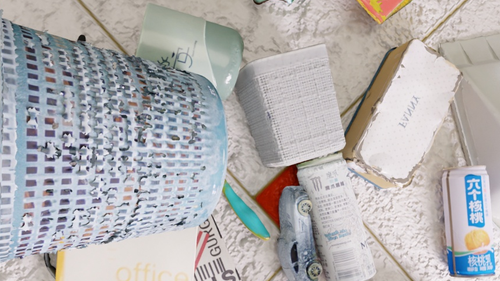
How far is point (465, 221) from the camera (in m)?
0.629
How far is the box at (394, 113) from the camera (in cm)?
64.0
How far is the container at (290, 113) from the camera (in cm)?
59.5
